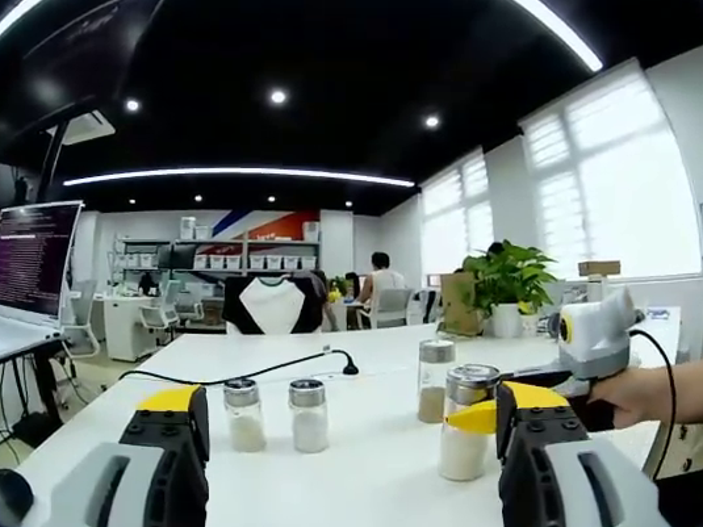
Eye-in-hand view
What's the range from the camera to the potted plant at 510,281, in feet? 2.7ft
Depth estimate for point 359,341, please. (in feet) 3.3ft
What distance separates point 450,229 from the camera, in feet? 12.4ft
